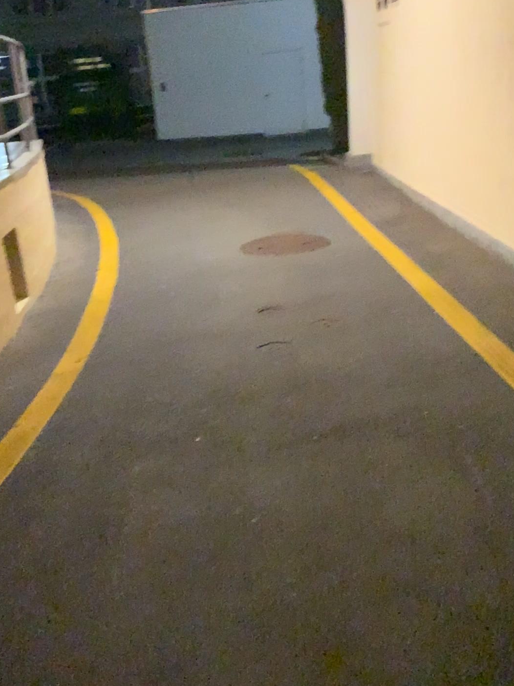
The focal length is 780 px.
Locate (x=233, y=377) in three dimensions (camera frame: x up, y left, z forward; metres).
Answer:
(-0.17, 0.11, 3.83)

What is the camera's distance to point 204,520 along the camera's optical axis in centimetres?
264

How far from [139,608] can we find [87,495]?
2.35 feet

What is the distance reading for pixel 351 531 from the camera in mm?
2511

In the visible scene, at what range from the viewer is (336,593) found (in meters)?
2.23

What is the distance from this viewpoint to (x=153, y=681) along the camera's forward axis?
1.98 meters

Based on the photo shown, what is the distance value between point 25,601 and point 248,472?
0.94m

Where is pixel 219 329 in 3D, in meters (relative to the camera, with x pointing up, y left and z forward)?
(0.08, 0.22, 4.48)

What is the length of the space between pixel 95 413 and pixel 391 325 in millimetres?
1746

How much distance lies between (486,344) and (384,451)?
1238mm

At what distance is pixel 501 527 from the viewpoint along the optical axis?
2.48 meters

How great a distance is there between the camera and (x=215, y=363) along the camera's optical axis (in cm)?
402

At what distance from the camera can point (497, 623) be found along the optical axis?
209cm

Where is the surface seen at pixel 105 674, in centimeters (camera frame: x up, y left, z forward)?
(-84, 39, 202)

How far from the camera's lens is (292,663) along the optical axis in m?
2.00

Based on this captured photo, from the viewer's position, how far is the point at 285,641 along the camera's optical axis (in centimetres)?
208
